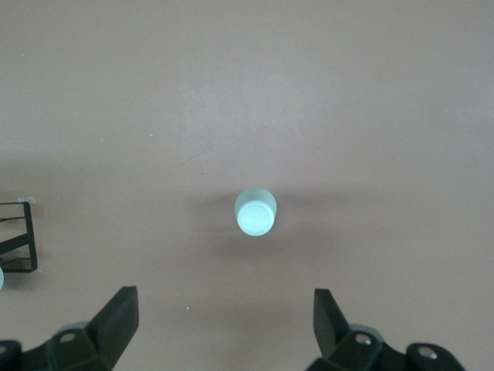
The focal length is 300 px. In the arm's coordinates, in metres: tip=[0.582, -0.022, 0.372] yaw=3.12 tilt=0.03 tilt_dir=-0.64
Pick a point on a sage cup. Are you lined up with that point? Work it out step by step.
Sage cup: pixel (255, 211)
Where the gripper would land: (244, 207)
Offset right in the picture: about 0.017 m
Offset up in the picture: about -0.006 m
Picture right, in the arm's axes = (cos(yaw), sin(yaw)) = (cos(3.12), sin(3.12)) = (-1.000, 0.022)
Picture up, in the arm's axes = (-sin(yaw), cos(yaw)) = (-0.022, -1.000)
Move = offset right * picture right + offset up * picture up = 0.017 * (-1.000, 0.022) + (-0.006) * (-0.022, -1.000) = (-0.017, 0.006) m
Goal = tip + move = (0.582, -0.022) + (-0.017, 0.006) = (0.565, -0.016) m
Distance to move = sqrt((-0.017)^2 + 0.006^2) = 0.018 m
Lined up (within 0.02 m)? 0.018 < 0.02, so yes
